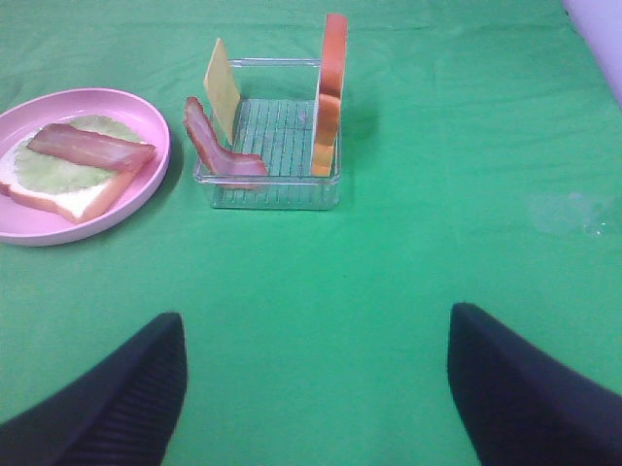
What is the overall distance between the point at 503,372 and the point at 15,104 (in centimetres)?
64.7

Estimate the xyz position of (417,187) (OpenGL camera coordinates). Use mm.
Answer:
(107, 28, -487)

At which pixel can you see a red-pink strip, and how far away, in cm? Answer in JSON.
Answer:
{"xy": [215, 146], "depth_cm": 47.8}

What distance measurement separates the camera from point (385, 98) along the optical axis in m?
0.584

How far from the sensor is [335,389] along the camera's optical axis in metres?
0.357

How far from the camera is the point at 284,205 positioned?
0.467 metres

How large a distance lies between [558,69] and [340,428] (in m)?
0.521

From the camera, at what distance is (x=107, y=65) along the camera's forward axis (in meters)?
0.636

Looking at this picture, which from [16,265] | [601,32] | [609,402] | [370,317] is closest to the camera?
[609,402]

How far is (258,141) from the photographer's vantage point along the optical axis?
53.7cm

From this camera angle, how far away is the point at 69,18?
28.11 inches

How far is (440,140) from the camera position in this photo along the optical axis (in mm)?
533

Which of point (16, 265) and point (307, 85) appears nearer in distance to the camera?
point (16, 265)

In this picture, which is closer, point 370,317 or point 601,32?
point 370,317

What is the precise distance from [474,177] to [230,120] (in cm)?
26.9

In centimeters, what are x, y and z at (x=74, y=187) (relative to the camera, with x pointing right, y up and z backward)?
(-22.1, 2.6, -45.8)

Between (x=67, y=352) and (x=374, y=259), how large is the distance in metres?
0.259

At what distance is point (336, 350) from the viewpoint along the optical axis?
0.376 m
